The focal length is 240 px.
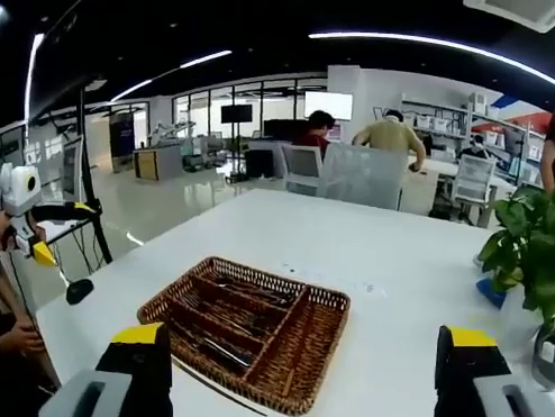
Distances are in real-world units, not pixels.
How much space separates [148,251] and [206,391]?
520 mm

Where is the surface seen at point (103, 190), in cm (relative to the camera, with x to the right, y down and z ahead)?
(-403.0, -48.0, 439.1)

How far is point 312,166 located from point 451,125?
397.4 centimetres

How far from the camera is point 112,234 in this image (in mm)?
2525

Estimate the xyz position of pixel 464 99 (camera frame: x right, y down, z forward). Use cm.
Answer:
(394.4, -248.9, 353.4)

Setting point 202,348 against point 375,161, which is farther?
point 375,161

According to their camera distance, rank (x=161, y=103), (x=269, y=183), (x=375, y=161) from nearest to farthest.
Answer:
(x=375, y=161) < (x=269, y=183) < (x=161, y=103)

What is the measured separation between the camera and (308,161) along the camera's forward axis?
1.937 metres

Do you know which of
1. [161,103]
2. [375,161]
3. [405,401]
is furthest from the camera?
[161,103]

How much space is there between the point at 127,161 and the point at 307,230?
6.815m

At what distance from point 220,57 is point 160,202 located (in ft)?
11.384

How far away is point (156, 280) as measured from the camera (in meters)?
0.544

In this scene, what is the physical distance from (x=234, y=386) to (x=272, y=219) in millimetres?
662

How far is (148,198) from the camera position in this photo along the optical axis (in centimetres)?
378.7

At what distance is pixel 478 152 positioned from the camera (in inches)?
119.58

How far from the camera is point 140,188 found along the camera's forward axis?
4396 millimetres

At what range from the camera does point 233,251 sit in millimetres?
685

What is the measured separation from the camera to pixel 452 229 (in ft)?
2.601

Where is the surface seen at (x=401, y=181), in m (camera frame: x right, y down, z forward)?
(0.621, -0.145, 1.074)

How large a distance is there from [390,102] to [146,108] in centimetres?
653.8

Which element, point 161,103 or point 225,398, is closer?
point 225,398

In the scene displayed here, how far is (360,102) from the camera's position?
4.560 metres

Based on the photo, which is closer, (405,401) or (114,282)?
(405,401)
